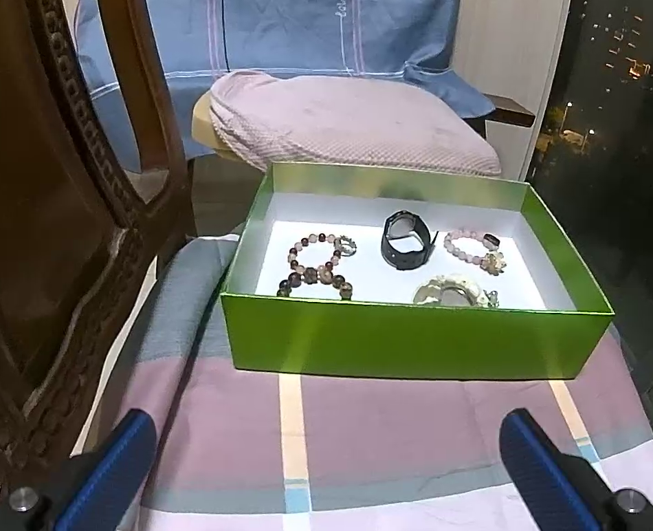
the surface at (x=17, y=501) camera range: 57 millimetres
depth to the surface at (x=330, y=385): 285 millimetres
the surface at (x=277, y=18) range from camera: 873 millimetres
the surface at (x=410, y=76) camera depth: 939 millimetres
estimated 3D distance, the surface at (x=528, y=179) to the surface at (x=410, y=76): 570 millimetres
the surface at (x=61, y=91) distance from lens: 181 millimetres
lens-to-surface at (x=528, y=179) distance: 1240 millimetres
